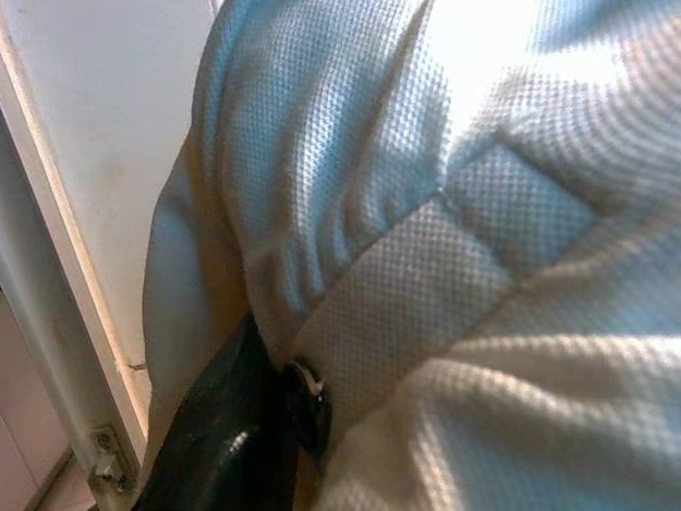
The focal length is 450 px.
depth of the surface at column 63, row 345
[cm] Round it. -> ~31 cm.
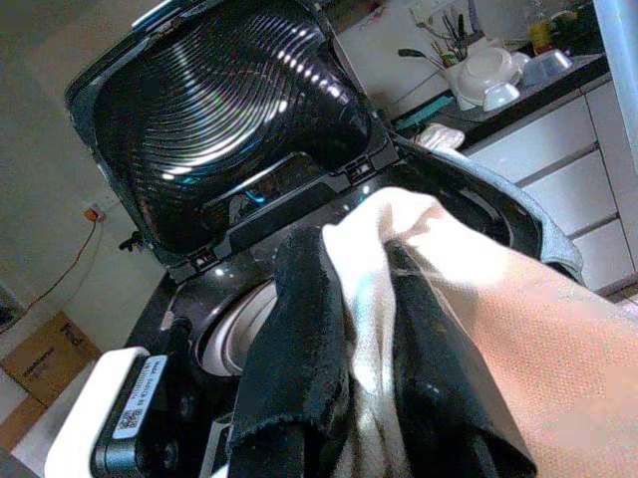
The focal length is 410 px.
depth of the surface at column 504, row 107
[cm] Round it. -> ~103 cm.
